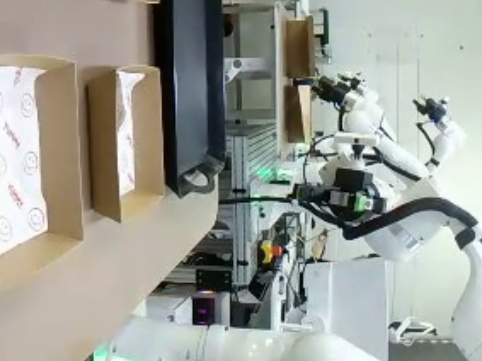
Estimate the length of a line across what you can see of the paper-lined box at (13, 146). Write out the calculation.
Physical span ≈ 15.7 cm
Edge pixels: (9, 54), (20, 280)
Span in pixels = √((20 - 9)² + (280 - 54)²) = 226 px
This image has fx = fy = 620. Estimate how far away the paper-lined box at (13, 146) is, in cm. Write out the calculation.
Depth = focal length · physical span / span in pixels = 620 · 15.7 / 226 = 43.1 cm
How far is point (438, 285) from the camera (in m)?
4.340
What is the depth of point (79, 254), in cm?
56.4
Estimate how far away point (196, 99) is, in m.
0.897
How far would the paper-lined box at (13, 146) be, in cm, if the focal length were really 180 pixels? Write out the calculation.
Depth = focal length · physical span / span in pixels = 180 · 15.7 / 226 = 12.5 cm
